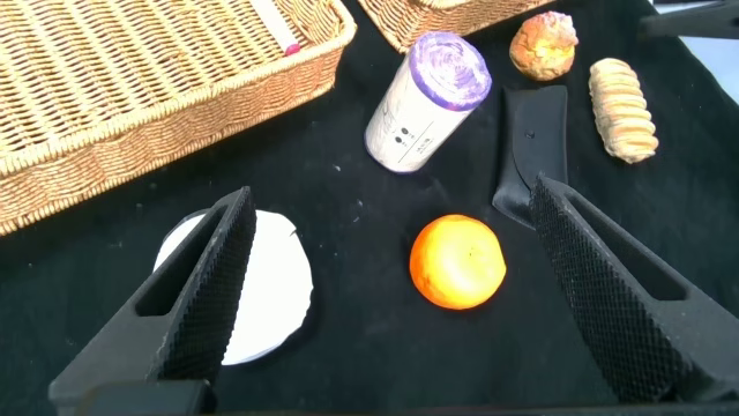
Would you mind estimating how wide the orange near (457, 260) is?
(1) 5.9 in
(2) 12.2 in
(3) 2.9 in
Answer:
3
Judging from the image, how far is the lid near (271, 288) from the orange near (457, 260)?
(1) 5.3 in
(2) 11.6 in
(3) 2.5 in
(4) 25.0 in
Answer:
1
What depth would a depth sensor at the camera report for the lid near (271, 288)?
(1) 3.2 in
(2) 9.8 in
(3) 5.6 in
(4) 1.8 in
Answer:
2
